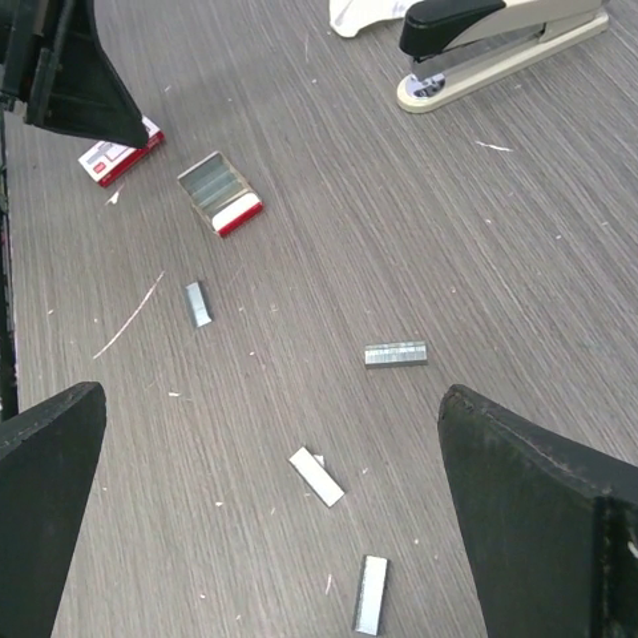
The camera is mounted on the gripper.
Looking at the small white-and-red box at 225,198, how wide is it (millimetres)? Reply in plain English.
The true width of the small white-and-red box at 225,198 is 43 millimetres.
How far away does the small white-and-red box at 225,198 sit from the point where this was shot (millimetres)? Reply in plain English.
Along the camera's viewing axis, the small white-and-red box at 225,198 is 435 millimetres out.
